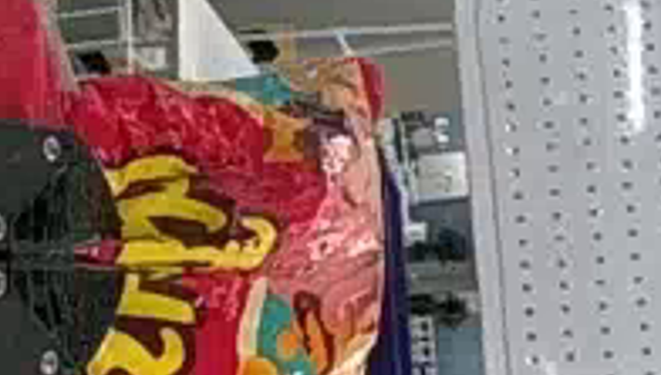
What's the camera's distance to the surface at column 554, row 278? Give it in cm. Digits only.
49.5
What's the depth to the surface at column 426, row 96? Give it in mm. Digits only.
2851
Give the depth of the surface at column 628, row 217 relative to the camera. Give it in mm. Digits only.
495
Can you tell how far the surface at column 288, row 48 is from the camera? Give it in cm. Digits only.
231.0
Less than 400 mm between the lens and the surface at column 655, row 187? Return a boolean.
False
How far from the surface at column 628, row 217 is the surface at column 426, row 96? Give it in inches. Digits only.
94.1
